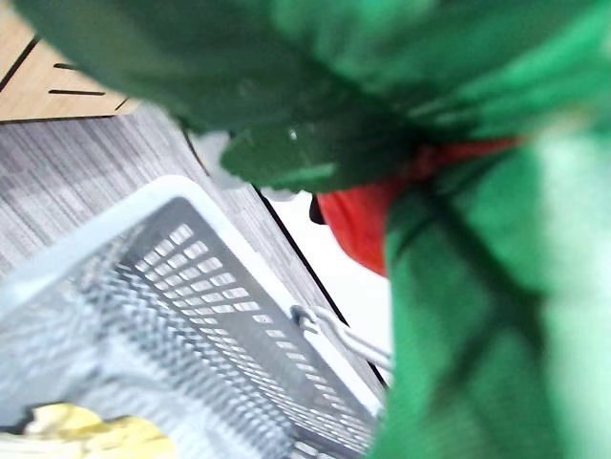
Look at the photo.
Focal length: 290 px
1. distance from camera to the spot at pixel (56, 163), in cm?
71.5 cm
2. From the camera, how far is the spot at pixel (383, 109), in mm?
63 mm
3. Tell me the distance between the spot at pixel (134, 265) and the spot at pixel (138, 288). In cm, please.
3.3 cm
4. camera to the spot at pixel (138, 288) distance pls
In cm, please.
32.9 cm
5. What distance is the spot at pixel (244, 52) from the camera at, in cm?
6.4 cm
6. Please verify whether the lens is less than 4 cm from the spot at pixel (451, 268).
no
